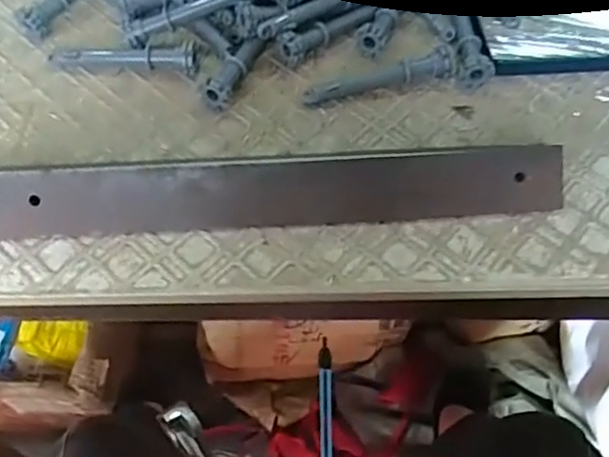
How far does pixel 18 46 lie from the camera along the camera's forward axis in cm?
39.7

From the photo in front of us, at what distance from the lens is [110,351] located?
2.928 ft

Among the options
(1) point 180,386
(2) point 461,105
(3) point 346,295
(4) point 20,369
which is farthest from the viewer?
(1) point 180,386

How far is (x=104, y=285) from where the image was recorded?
309 millimetres

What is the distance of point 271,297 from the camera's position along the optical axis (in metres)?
0.31

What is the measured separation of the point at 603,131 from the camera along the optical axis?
0.37 metres

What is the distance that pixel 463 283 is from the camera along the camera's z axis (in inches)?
12.25

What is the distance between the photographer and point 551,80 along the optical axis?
0.39 metres

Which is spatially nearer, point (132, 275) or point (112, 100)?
point (132, 275)

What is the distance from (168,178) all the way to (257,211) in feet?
0.16

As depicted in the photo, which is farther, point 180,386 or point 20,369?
point 180,386

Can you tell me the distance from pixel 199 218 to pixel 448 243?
0.13 metres

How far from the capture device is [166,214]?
0.32 meters

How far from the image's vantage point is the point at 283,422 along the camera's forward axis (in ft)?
3.26

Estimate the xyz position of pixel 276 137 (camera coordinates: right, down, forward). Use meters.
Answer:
(-0.016, -0.054, 0.361)

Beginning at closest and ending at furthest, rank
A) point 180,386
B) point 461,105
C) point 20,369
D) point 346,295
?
point 346,295
point 461,105
point 20,369
point 180,386

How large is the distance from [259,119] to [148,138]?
6.7 centimetres

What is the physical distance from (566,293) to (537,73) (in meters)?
0.16

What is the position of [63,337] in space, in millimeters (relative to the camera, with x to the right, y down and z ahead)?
(-356, 160, 898)

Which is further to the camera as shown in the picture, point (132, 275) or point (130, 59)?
point (130, 59)

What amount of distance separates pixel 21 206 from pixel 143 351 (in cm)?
74.5

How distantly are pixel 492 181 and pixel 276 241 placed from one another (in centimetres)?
12.2

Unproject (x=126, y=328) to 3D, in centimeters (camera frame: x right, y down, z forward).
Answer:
(-27.0, 15.2, 92.3)
